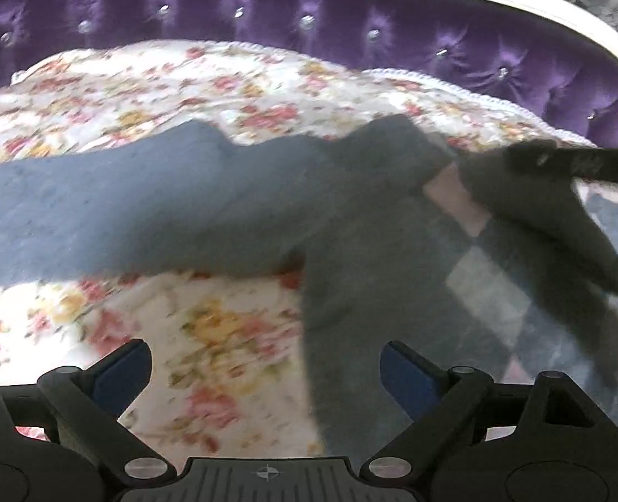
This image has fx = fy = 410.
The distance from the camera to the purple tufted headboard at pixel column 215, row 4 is 0.444 metres.
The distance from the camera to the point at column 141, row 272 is 0.199 metres.
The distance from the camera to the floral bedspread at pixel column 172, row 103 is 0.332 metres.
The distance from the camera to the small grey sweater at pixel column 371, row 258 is 0.234 metres.
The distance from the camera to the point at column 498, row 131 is 0.427 metres.
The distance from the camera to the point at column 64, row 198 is 0.220 metres.
